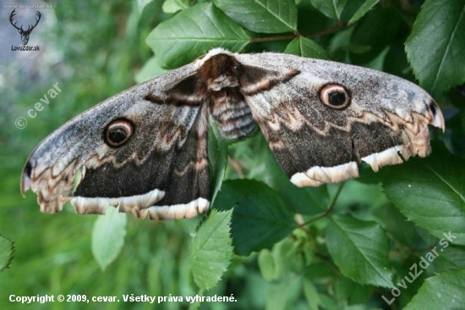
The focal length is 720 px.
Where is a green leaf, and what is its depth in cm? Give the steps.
Position in the image: (195, 35)
Edges: (148, 44), (244, 30)
Apparent size = √((244 - 148)² + (44 - 30)²) = 97 px
Physical size ≈ 3.3 cm
Depth = focal length × physical size / apparent size = 720 × 3.3 / 97 = 24.5 cm
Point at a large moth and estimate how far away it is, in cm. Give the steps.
Position in the image: (241, 99)
Edges: (24, 170), (430, 99)
Apparent size = √((430 - 24)² + (170 - 99)²) = 412 px
Physical size ≈ 13.6 cm
Depth = focal length × physical size / apparent size = 720 × 13.6 / 412 = 23.8 cm
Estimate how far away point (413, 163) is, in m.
0.23
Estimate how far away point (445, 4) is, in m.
0.21
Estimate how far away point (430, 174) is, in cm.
22.5
